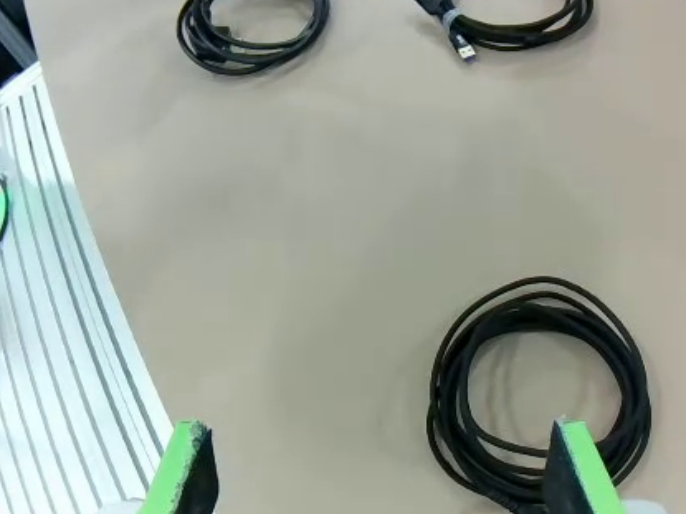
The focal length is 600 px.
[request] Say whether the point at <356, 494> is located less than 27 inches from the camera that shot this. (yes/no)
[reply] Yes.
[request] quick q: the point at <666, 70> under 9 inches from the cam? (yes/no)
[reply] No.
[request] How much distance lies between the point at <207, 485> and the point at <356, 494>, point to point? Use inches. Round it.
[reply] 10 inches.
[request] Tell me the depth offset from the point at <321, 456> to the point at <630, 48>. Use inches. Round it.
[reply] 4 inches.
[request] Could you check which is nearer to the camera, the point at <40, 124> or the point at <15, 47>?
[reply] The point at <40, 124>.
